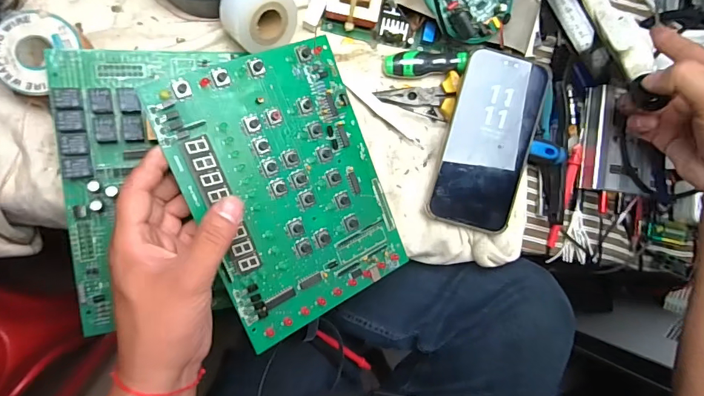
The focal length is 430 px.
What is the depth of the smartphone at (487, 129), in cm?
40.0
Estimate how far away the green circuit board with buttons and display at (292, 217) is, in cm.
34.9
